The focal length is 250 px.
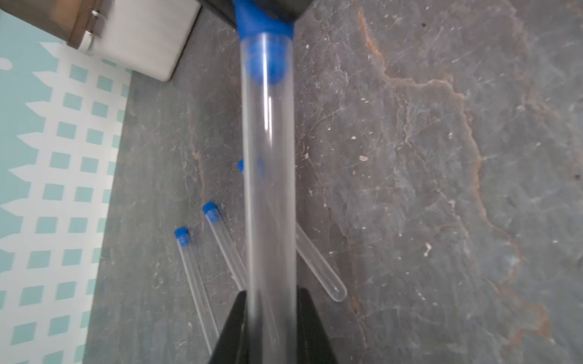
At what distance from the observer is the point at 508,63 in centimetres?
16.1

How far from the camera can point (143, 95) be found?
48.8 cm

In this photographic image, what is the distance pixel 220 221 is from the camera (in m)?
0.296

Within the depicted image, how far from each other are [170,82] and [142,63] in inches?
2.24

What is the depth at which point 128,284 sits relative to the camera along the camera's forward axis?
413mm

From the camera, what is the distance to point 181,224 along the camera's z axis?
0.346 metres

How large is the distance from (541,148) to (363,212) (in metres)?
0.107

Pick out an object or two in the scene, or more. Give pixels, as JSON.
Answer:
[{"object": "clear test tube", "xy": [269, 178]}]

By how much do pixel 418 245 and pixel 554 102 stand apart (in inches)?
4.20

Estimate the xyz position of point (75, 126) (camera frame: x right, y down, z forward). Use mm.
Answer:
(-466, -111, 495)

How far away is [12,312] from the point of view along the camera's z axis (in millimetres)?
425

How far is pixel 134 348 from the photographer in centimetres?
37.5

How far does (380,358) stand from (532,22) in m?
0.223

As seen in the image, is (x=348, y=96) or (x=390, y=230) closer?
(x=390, y=230)

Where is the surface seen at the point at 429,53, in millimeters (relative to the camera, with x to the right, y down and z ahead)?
(101, -90, 187)

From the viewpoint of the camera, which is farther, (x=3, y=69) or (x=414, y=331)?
(x=3, y=69)

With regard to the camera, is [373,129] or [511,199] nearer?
[511,199]

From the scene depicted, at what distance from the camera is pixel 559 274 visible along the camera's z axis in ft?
0.467
